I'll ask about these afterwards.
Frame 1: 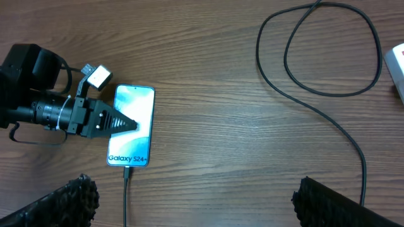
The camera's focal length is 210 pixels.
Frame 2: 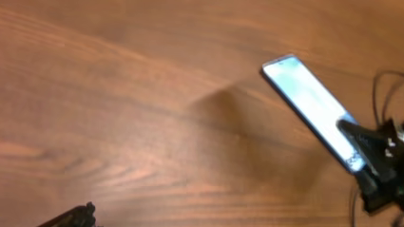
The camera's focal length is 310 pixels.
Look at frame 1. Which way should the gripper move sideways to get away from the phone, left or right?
Right

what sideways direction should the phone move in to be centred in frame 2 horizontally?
Left

